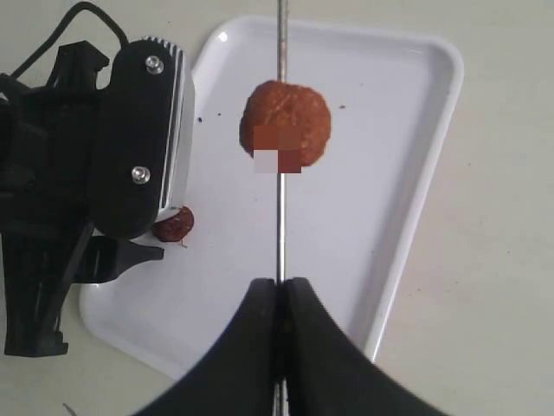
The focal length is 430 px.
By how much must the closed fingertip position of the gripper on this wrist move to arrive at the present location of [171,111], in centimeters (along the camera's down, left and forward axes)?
(-6.2, 3.9, 3.2)

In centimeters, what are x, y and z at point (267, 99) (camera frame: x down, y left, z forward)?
(-2.2, 0.2, 10.1)

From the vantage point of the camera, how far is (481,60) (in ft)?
0.919

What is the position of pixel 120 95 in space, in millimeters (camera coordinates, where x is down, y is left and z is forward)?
(-34, 56, 154)

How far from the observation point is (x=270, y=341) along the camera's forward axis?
0.283 ft

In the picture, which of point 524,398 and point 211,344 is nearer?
point 524,398

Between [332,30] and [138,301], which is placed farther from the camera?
[332,30]

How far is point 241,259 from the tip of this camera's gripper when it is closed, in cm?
15.7

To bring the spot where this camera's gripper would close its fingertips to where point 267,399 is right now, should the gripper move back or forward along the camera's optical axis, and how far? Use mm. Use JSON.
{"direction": "back", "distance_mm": 55}

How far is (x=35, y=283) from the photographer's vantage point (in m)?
0.182

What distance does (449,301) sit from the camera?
0.765 ft

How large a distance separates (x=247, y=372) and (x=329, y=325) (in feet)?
0.078

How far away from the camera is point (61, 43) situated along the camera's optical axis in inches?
16.07

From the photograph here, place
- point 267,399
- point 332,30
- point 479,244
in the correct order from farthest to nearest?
point 332,30, point 479,244, point 267,399

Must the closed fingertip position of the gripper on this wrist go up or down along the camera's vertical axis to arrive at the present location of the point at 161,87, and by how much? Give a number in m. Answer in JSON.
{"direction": "up", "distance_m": 0.070}

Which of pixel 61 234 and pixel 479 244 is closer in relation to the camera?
pixel 61 234

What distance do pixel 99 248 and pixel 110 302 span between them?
0.081 metres

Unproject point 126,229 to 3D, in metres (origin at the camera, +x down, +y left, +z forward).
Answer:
(0.013, 0.053, 0.151)

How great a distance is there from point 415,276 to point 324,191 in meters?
0.076

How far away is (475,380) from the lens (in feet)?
0.711

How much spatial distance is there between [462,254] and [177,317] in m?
0.176

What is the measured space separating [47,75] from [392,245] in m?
0.344

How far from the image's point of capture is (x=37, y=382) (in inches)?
11.23

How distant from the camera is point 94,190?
6.08 inches

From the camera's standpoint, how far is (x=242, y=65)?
1.100ft

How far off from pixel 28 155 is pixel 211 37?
0.715ft

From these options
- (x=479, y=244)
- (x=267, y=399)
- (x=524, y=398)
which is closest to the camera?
(x=267, y=399)
